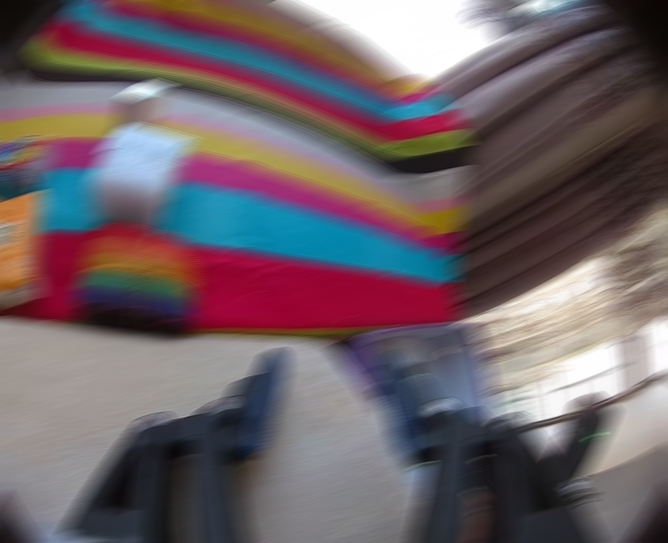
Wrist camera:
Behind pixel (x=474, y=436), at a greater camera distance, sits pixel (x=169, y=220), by 9.8 cm.
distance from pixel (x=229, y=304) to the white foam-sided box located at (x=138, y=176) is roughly 11.0 cm
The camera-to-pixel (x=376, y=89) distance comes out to 44.7 cm.
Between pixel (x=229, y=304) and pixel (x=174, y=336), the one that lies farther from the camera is pixel (x=229, y=304).
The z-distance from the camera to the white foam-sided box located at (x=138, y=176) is 11.5 cm.
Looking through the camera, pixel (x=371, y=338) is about 24.5 cm away.
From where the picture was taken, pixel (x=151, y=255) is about 12.2 cm away.
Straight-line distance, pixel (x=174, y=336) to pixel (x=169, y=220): 8.8 cm.
